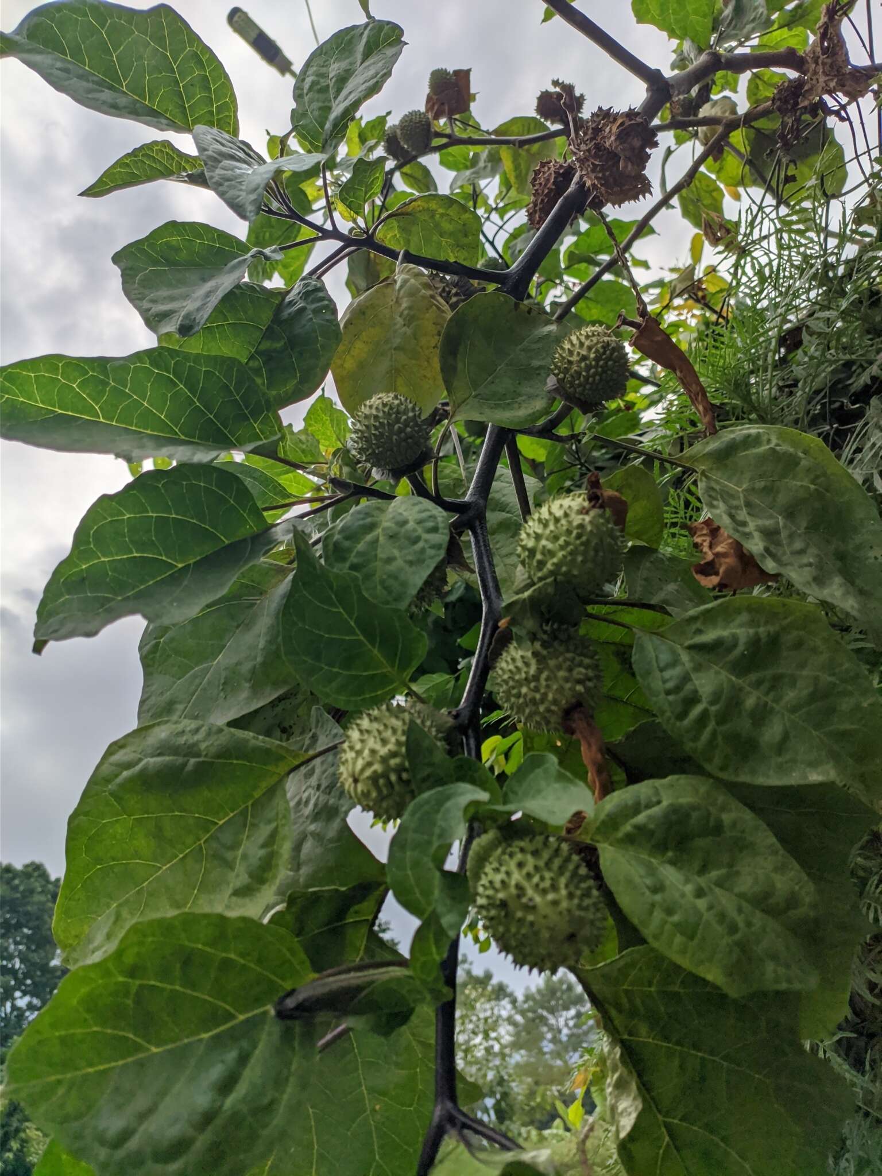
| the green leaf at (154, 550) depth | 339 mm |
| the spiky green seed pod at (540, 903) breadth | 37 mm |
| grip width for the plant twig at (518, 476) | 4 mm |
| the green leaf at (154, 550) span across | 45 mm |
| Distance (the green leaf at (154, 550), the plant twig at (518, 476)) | 154 mm |
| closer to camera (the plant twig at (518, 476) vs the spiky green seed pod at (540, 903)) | the spiky green seed pod |
